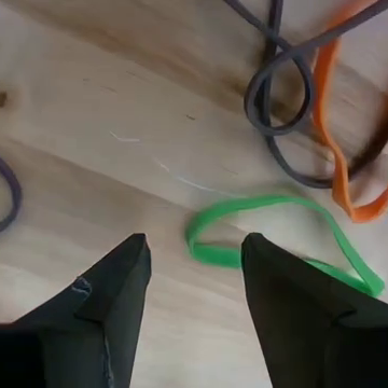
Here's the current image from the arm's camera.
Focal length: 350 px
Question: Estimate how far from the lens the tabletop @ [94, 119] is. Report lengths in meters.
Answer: 0.098 m.

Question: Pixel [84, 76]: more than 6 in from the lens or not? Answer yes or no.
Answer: no

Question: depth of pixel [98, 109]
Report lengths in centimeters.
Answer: Approximately 9.7 cm.

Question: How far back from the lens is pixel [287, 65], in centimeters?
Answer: 10.0 cm.

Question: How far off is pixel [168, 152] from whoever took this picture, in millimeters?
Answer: I'd estimate 107 mm.

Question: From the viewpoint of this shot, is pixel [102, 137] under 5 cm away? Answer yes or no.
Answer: no

